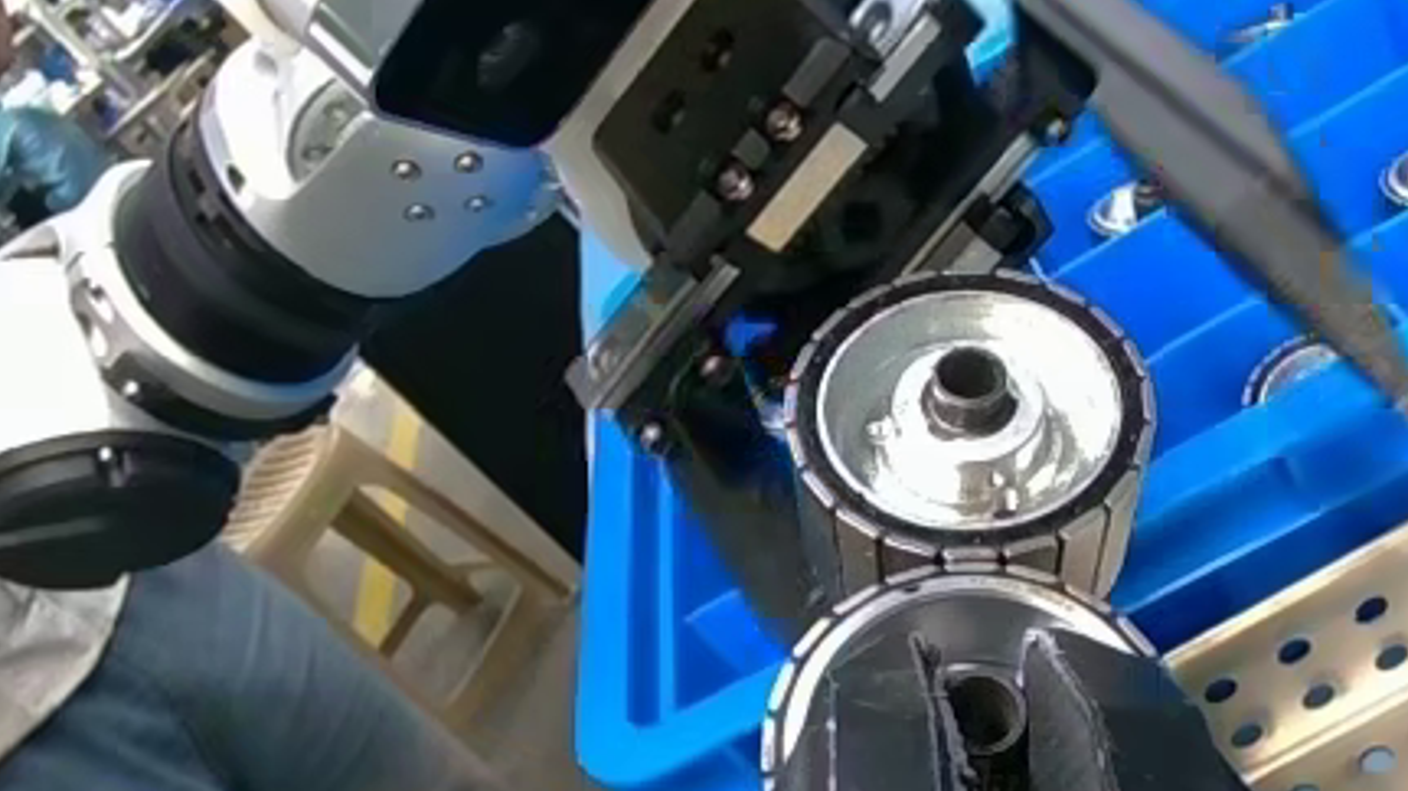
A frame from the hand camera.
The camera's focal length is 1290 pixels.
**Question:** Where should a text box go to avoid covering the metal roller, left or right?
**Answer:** left

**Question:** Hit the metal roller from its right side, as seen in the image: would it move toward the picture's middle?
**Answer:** yes

